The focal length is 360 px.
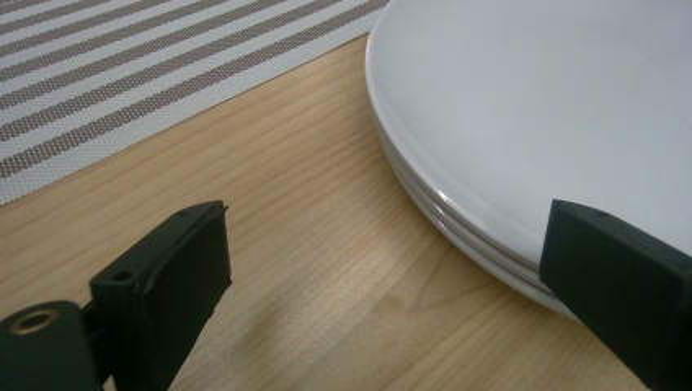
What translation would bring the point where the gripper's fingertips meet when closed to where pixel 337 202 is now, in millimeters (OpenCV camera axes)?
(-14, -4, 31)

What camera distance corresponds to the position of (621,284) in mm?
70

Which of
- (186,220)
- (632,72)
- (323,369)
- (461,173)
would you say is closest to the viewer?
(186,220)

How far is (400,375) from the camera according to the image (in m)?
0.111

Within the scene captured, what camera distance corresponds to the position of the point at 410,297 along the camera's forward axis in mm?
125

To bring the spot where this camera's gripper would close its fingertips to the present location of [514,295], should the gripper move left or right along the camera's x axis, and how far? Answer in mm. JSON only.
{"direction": "right", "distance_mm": 50}

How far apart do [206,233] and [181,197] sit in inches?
3.14

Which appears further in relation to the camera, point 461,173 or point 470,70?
point 470,70

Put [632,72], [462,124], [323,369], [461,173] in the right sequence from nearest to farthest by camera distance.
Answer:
1. [323,369]
2. [461,173]
3. [462,124]
4. [632,72]

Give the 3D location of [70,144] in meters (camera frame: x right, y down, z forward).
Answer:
(-0.126, -0.023, 0.160)

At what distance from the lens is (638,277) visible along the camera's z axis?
0.067m

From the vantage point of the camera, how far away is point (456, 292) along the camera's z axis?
0.413 feet

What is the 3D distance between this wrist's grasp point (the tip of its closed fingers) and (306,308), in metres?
0.041

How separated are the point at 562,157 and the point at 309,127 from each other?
11.1cm

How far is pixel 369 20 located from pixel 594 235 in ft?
0.612

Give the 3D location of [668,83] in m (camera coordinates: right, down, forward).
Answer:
(0.161, -0.056, 0.176)

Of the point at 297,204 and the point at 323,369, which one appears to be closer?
the point at 323,369

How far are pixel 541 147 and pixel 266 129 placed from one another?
123 millimetres

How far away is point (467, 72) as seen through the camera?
174mm

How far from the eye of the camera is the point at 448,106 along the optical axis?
162 millimetres

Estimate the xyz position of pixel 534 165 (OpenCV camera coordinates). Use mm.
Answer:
(77, -12, 144)

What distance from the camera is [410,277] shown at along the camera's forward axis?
12.8 centimetres

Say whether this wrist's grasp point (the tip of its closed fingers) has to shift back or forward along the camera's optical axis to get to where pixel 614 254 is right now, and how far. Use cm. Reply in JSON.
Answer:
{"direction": "back", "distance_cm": 4.2}

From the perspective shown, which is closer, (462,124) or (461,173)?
(461,173)

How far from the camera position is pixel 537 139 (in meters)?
0.156

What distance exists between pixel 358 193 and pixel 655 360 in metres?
0.103

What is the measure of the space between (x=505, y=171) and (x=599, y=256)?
7.0cm
